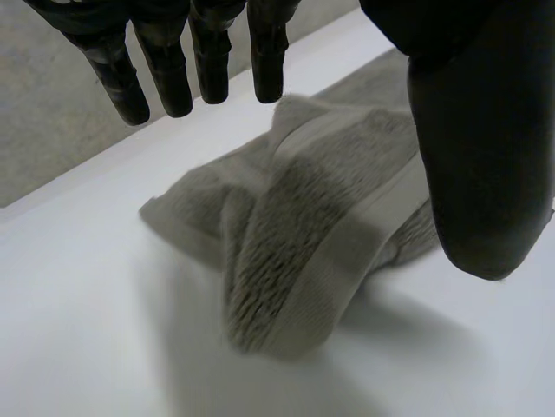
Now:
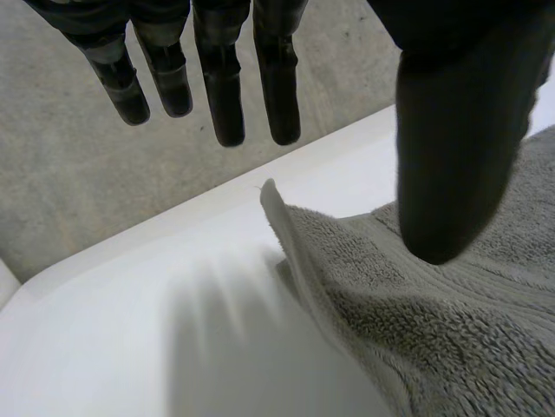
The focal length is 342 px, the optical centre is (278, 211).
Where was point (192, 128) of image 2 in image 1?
[88, 78]
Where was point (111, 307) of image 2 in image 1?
[33, 250]
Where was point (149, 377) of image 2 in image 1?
[80, 287]
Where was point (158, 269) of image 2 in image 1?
[74, 212]
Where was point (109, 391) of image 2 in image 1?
[45, 305]
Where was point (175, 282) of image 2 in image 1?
[93, 218]
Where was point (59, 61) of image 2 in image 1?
out of view
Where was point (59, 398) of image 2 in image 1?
out of view
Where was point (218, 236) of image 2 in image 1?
[129, 177]
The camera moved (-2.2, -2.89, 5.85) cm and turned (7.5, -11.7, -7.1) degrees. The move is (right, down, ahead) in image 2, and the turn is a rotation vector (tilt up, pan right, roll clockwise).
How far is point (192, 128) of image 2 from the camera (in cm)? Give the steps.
In image 1: (88, 78)
Lens distortion: small
With the camera's turn undone = (88, 78) rotated by (-7.5, 11.7, 7.1) degrees = (189, 120)
Parallax in y = 120 − 128 = -8 px, too small to triangulate
Estimated depth ≈ 56.2 cm
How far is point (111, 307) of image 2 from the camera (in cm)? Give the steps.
In image 1: (33, 250)
Lens distortion: small
With the camera's turn undone = (33, 250) rotated by (-7.5, 11.7, 7.1) degrees = (118, 265)
Parallax in y = 265 − 307 = -42 px
Pixels from centre = 265 − 211 = 54 px
Depth = (focal length × move down − pixels from centre × move ahead) / parallax = (342 × (-2.89) − 54 × 5.85) / (-42) = (-988.38 − 315.9) / (-42) = -1304.28 / (-42) = 31.1 cm
